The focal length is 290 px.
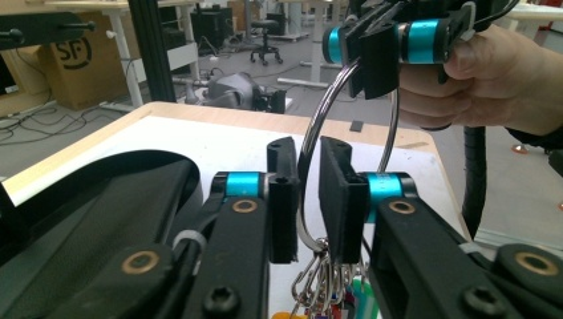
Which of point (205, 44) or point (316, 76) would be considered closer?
point (316, 76)

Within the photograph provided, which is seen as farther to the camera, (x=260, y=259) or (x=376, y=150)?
(x=376, y=150)

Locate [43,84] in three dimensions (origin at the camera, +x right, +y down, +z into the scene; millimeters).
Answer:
(-1791, -557, 2152)

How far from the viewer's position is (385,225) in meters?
0.070

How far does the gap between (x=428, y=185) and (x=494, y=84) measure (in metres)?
0.200

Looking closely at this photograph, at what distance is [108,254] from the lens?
0.208 metres

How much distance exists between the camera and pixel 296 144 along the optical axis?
449 millimetres

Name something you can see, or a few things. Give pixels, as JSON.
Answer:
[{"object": "large metal key ring", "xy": [306, 152]}]

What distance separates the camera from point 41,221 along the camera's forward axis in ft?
0.961

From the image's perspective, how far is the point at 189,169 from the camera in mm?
328

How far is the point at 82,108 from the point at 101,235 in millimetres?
2373

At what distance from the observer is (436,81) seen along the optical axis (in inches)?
6.75

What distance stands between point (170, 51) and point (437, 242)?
2391 mm

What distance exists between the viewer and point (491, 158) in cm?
165.5

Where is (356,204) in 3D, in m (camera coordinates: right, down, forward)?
(0.021, 0.013, 0.081)

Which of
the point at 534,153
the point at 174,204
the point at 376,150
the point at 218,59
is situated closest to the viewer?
the point at 174,204

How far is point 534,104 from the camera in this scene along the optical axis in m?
0.208

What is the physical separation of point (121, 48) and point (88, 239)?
2.008 meters
